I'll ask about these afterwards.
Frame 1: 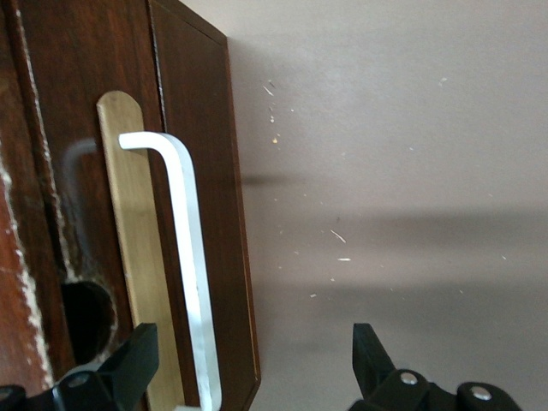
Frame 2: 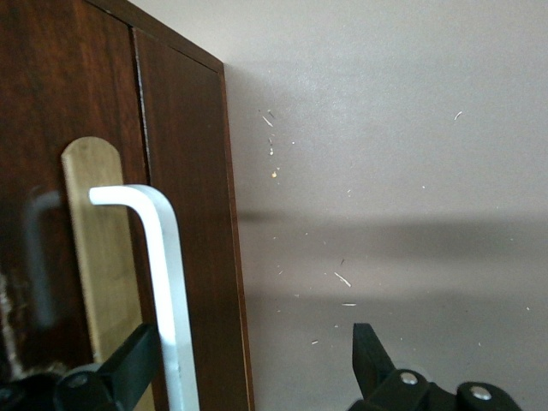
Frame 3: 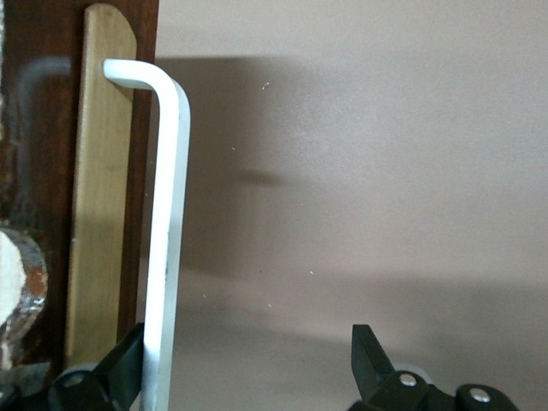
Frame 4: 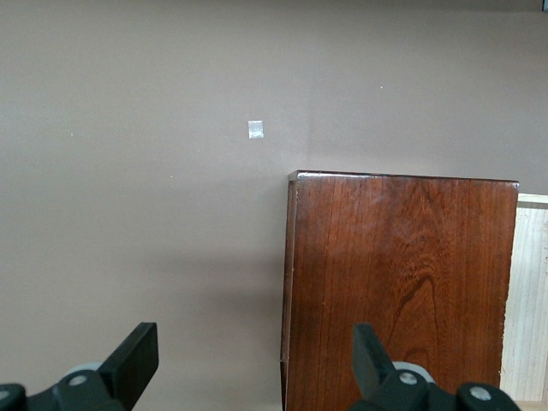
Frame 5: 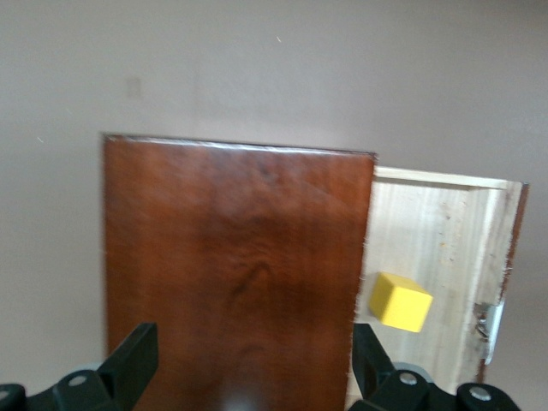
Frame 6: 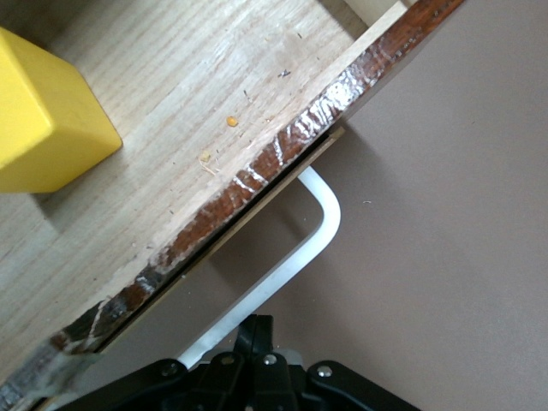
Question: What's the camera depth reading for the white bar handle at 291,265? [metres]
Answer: Its depth is about 0.146m.

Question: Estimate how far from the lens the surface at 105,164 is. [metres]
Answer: 0.191m from the camera.

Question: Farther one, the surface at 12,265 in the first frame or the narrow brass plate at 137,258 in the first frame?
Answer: The narrow brass plate at 137,258 in the first frame, it's more distant.

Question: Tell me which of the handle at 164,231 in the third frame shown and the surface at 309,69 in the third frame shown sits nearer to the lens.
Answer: The handle at 164,231 in the third frame shown, by the look of it.

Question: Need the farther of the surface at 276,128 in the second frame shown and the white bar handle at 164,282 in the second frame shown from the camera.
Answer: The surface at 276,128 in the second frame shown lies farther out.

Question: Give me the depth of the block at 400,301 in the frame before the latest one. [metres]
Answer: Close to 0.378m.

